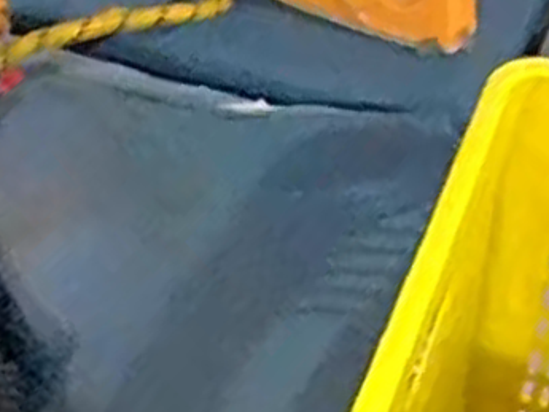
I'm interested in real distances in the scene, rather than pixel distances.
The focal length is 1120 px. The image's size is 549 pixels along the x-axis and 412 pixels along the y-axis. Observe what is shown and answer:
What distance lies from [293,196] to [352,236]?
0.06 m

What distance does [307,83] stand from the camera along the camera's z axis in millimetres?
951

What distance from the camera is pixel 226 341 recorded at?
0.73 m

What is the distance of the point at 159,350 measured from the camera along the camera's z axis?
2.349ft

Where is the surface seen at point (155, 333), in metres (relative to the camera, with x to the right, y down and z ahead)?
(-0.075, 0.080, 0.725)

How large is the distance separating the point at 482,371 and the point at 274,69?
32.4 centimetres

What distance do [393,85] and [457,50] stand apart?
2.67 inches

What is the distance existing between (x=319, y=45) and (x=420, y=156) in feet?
0.71

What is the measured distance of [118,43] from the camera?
3.094 feet

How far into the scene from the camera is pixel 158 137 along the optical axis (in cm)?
87.5

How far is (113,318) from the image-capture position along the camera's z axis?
0.74 m

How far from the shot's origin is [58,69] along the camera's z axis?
911mm

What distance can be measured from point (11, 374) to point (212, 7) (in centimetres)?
39.0

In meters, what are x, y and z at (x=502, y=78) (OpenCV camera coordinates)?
(0.149, -0.083, 0.727)

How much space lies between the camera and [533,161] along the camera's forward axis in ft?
2.65

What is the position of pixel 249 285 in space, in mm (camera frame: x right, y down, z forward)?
(-17, 53, 757)

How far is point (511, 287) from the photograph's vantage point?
2.986ft

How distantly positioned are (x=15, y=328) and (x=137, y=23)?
0.28 meters
